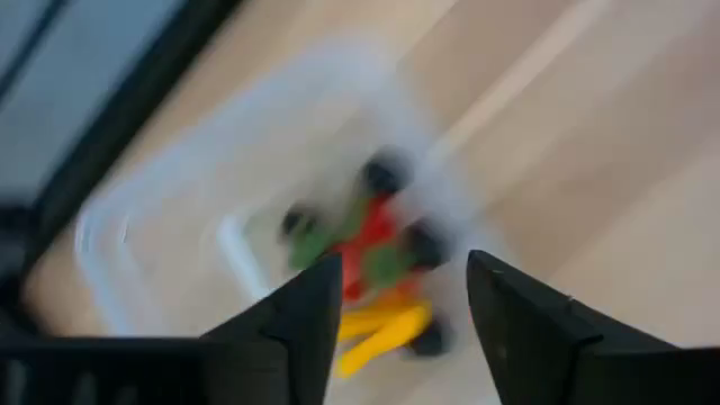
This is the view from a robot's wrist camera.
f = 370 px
Roughly how far is pixel (186, 66) from pixel (377, 55) in the actual scene?
123mm
camera to pixel (632, 231) distance pls
184mm
For pixel (377, 55) and pixel (106, 215), which is farther from the camera?
Pixel (106, 215)
Please report the distance between the lens and pixel (702, 107).
177mm
What's the depth of pixel (186, 66) in this frame?
230mm
What's the range from the camera to pixel (375, 169)?
187mm
In this picture, how far from the camera is pixel (635, 81)?
182mm
